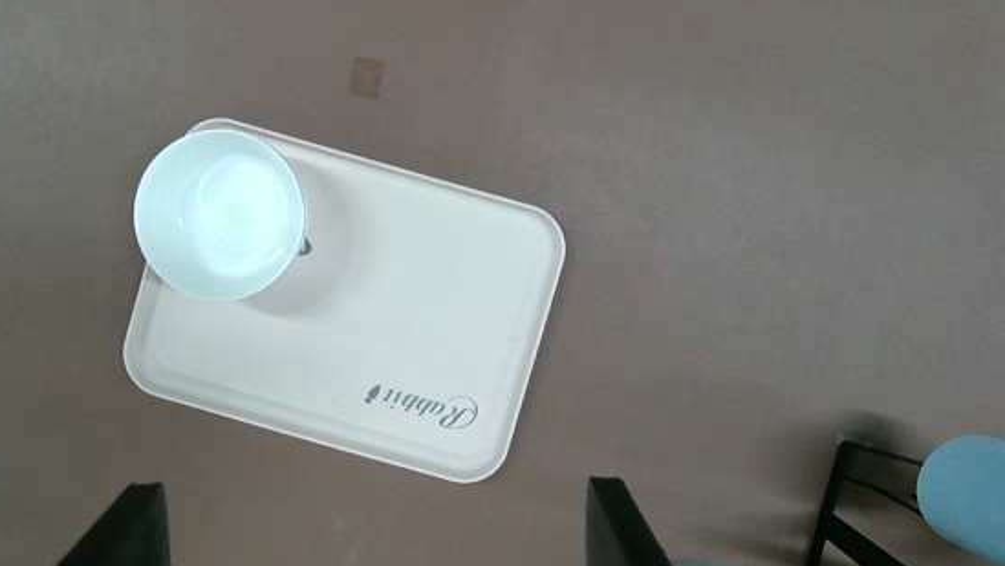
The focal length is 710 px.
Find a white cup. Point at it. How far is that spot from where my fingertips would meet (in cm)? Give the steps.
Where the fingertips would meet: pixel (380, 494), depth ≈ 16.4 cm
White cup: pixel (218, 198), depth ≈ 53.3 cm
Forward = object depth − fingertip depth = 53.3 − 16.4 = 36.9 cm
Right of the fingertips ≈ -14.5 cm
Down from the fingertips ≈ -8.3 cm
Straight-line distance = √(forward² + right² + down²) = √(36.9² + (-14.5)² + (-8.3)²) = 40.5 cm
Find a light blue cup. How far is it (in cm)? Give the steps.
Location: (961, 475)
Edge pixels: (961, 436), (961, 546)
Span in pixels = 546 − 436 = 110 px
Physical span ≈ 6.9 cm
Distance from the camera = focal length × physical span / span in pixels = 710 × 6.9 / 110 = 44.5 cm
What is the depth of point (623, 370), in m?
0.552
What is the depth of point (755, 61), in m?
0.547
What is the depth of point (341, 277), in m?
0.549
